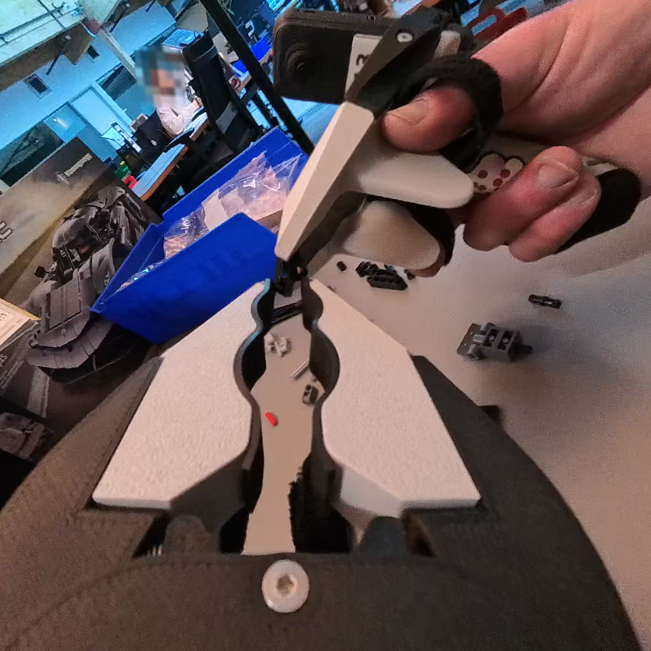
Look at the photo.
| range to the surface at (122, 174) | 436.2 centimeters. |
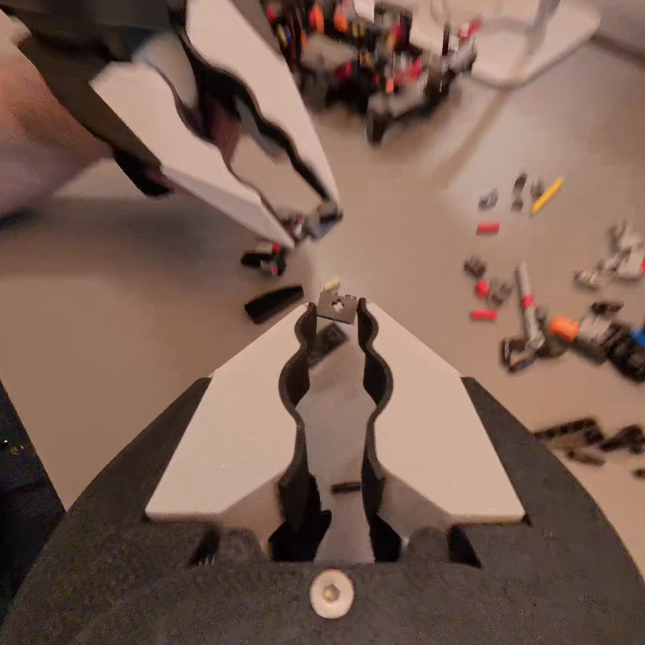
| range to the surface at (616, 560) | 5.3 centimeters. |
